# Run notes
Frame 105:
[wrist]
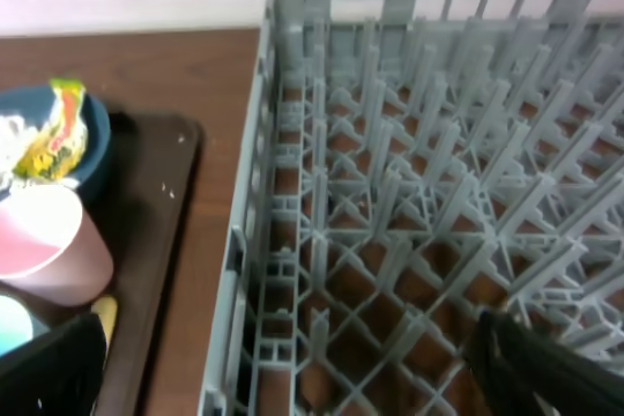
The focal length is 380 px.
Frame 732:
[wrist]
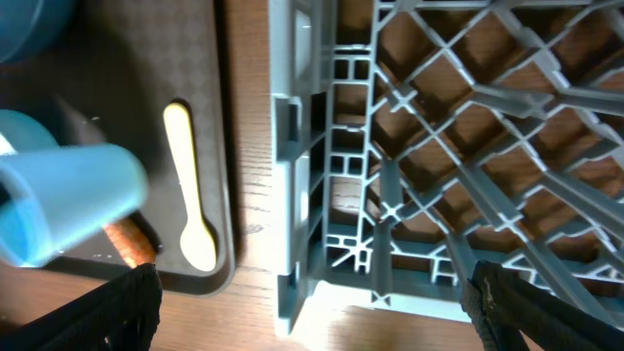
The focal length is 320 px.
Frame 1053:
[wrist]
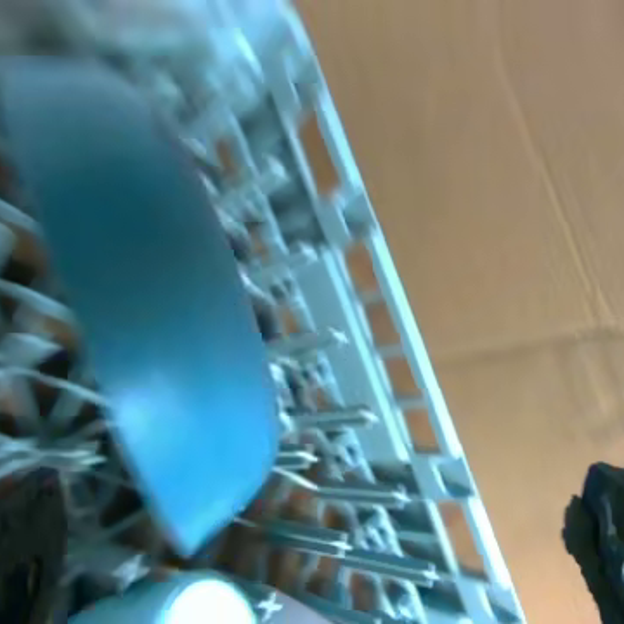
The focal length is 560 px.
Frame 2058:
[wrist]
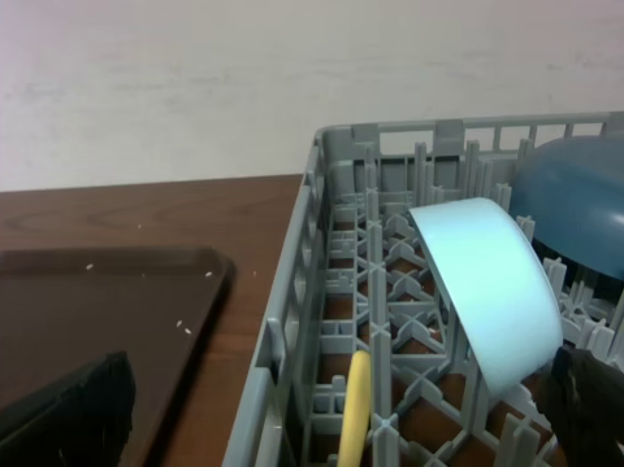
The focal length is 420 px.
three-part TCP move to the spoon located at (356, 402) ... right by 1 cm; down by 12 cm; forward by 11 cm
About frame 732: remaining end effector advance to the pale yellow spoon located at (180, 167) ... 17 cm
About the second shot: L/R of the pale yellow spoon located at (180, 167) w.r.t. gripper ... left
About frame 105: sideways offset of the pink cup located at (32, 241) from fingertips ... left by 20 cm
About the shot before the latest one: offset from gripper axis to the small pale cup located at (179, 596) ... left by 6 cm; down by 13 cm
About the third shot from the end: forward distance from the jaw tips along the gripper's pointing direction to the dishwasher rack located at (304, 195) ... 9 cm
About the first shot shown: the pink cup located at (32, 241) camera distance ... 29 cm
